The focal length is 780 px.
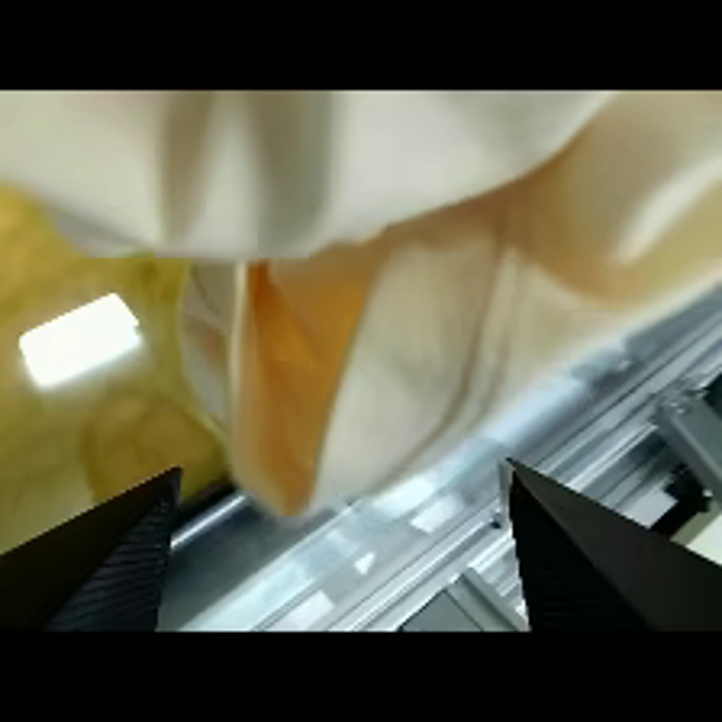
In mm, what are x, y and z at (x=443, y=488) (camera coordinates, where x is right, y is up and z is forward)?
(51, -55, 370)

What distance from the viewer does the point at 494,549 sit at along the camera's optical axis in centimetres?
41.5

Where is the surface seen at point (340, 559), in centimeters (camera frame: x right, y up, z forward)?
(0.2, -8.3, 34.6)

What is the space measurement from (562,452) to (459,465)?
0.10m

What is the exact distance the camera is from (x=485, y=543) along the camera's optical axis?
1.355 ft

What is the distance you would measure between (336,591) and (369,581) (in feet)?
0.07

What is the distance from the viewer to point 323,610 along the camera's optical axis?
0.37 m

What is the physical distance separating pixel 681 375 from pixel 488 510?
0.535 ft

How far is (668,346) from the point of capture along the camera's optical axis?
0.47 m

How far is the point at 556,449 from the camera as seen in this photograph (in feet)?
1.44

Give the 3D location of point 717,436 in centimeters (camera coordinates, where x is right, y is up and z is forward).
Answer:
(22.2, -3.7, 45.2)

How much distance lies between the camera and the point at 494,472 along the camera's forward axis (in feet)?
1.31

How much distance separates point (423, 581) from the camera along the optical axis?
39.8 cm

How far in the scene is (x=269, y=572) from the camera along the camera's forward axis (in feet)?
1.03

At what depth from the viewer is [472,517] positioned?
0.41m
